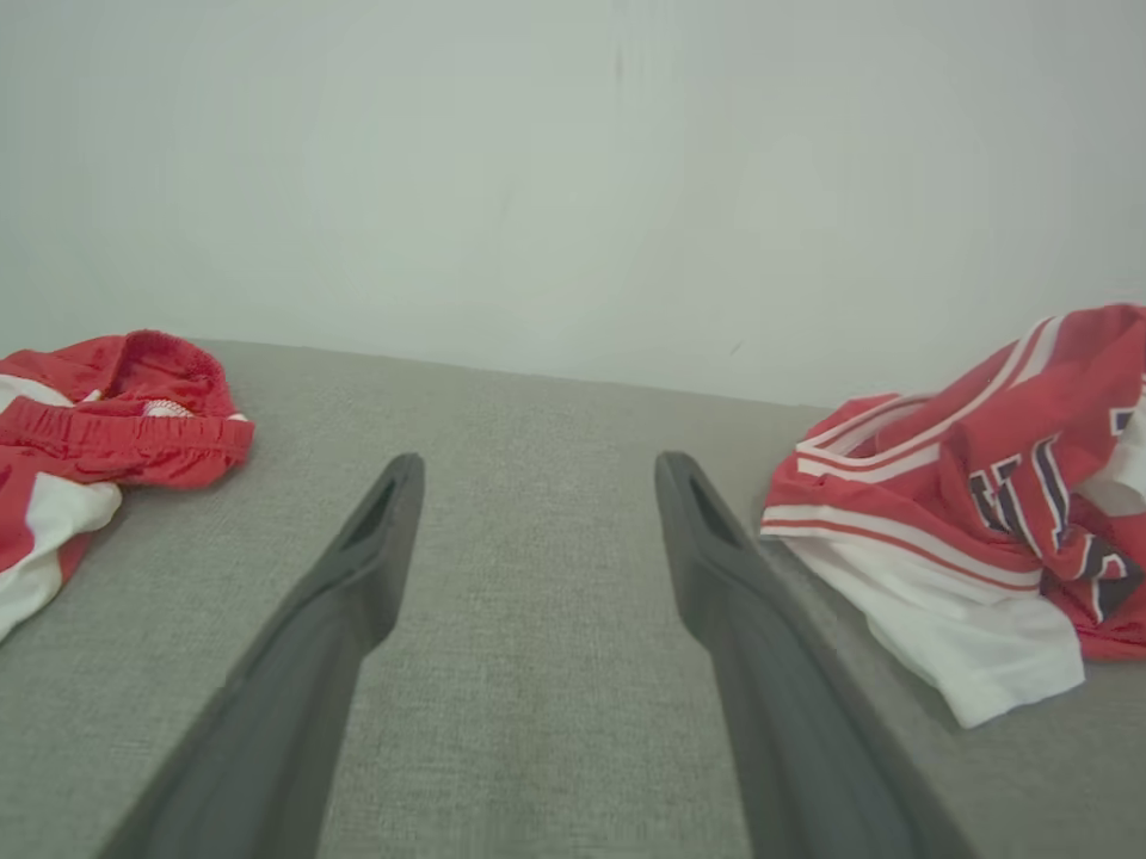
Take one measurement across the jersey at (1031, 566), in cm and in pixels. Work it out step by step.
True size ~ 14.3 cm
Edge pixels: (954, 383), (1080, 681)
Apparent size = sqrt((1080 - 954)**2 + (681 - 383)**2) = 324 px
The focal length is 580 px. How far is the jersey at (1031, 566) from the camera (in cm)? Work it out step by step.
Depth = focal length * true size / apparent size = 580 * 14.3 / 324 = 25.6 cm
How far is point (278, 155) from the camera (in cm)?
55.6
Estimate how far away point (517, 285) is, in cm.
61.8
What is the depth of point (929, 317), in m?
0.64
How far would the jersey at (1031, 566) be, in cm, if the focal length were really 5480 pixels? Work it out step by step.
Depth = focal length * true size / apparent size = 5480 * 14.3 / 324 = 241.9 cm
